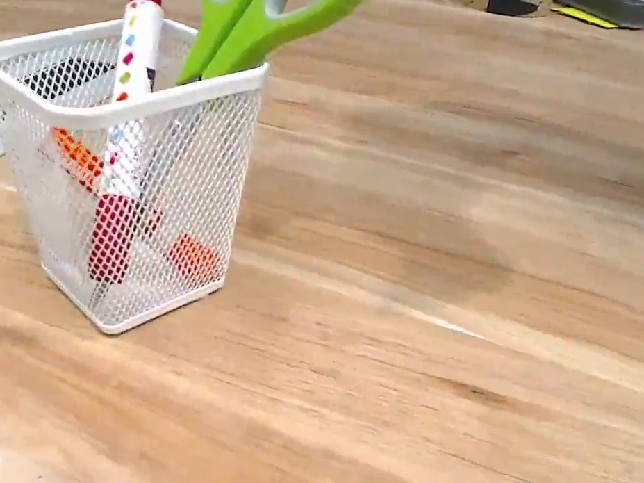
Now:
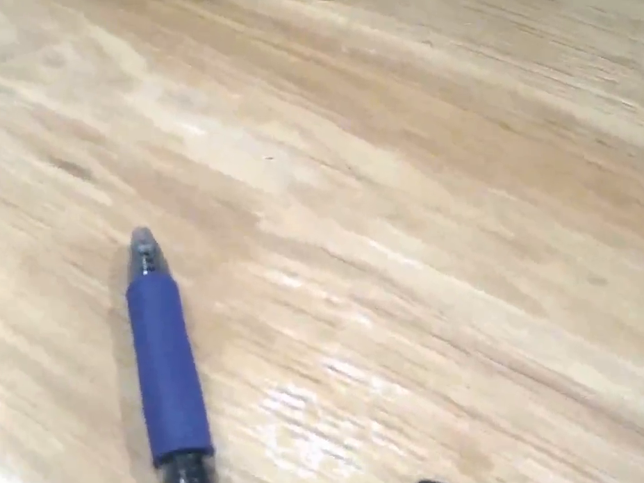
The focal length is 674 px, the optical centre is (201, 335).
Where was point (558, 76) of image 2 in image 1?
[267, 393]
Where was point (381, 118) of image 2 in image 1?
[126, 441]
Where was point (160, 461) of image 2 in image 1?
out of view
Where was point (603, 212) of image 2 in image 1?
out of view
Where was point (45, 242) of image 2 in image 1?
out of view
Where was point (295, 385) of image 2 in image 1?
out of view
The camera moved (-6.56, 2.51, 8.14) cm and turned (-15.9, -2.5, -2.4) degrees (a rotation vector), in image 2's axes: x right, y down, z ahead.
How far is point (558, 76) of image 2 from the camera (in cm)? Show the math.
In image 1: (267, 393)
Lens distortion: too large to triangulate
Depth by eye ≈ 19.0 cm
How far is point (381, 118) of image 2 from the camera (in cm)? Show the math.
In image 1: (126, 441)
Lens distortion: small
With the camera's turn undone = (126, 441) rotated by (15.9, 2.5, 2.4) degrees = (156, 250)
Shift in x = 156 - 381 = -225 px
Pixels from centre = 156 - 201 = -45 px
Depth = (focal length * move right - pixels from centre * move ahead) / shift = (674 * (-6.56) - (-45) * 8.14) / (-225) = (-4421.44 - (-366.3)) / (-225) = -4055.14 / (-225) = 18.0 cm
